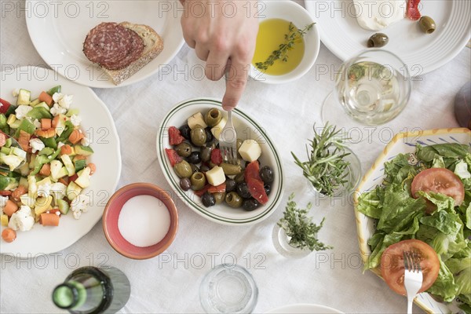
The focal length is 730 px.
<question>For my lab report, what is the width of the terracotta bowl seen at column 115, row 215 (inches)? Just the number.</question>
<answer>3.9</answer>
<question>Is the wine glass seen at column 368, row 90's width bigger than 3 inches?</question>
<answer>Yes</answer>
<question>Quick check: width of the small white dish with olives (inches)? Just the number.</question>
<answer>5.7</answer>
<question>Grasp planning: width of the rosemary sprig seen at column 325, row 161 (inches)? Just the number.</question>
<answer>2.9</answer>
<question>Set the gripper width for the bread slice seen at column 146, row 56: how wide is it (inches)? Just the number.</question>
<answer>2.6</answer>
